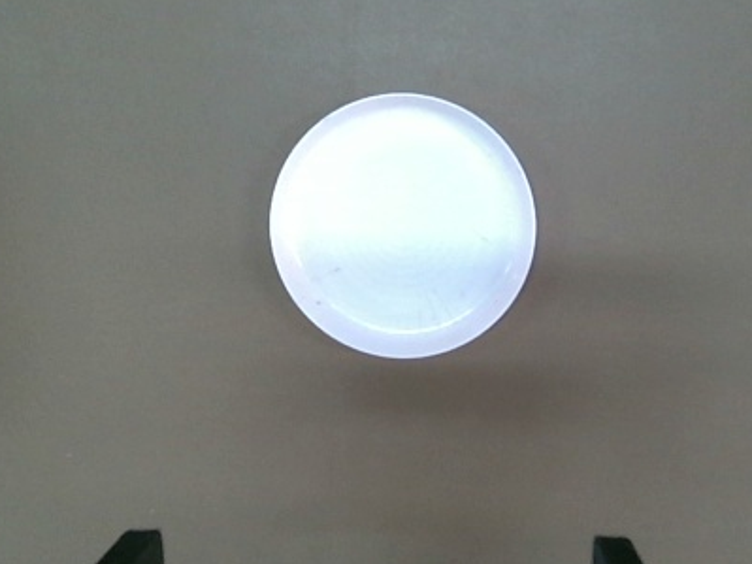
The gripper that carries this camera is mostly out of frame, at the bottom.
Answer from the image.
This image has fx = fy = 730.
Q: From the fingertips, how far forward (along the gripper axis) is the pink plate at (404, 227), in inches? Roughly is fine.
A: 14 in
